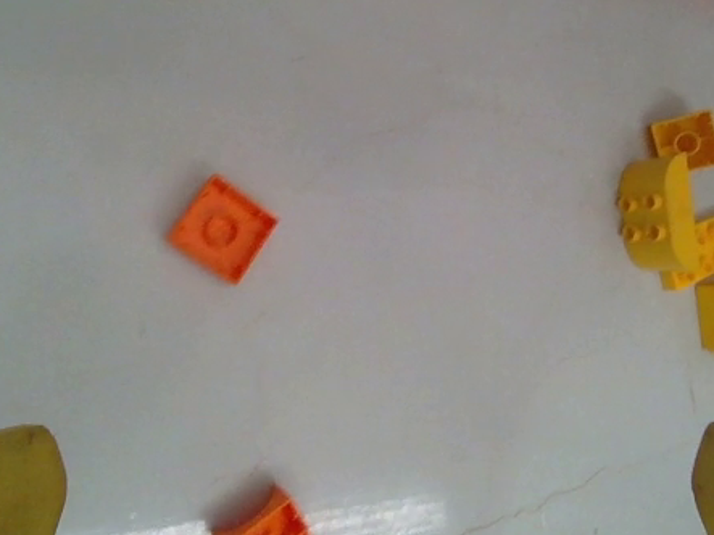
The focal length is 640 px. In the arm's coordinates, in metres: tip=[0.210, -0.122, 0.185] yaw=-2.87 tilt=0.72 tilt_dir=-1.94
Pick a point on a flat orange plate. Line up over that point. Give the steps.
Flat orange plate: pixel (223, 228)
Spot straight below the gripper: (174, 355)
Error right in the image ~ 0.017 m
Error up in the image ~ 0.049 m
Image right, in the arm's axes = (cos(yaw), sin(yaw)) = (cos(-2.87), sin(-2.87)) = (-0.963, -0.268)
Image up, in the arm's axes = (-sin(yaw), cos(yaw)) = (0.268, -0.963)
Move = error right * image right + error up * image up = 0.017 * (-0.963, -0.268) + 0.049 * (0.268, -0.963) = (-0.003, -0.052) m
New position = tip + move = (0.210, -0.122) + (-0.003, -0.052) = (0.207, -0.174) m
Length of the move = sqrt((-0.003)**2 + (-0.052)**2) = 0.052 m
Already lined up (within 0.02 m)? 0.052 >= 0.02, so no
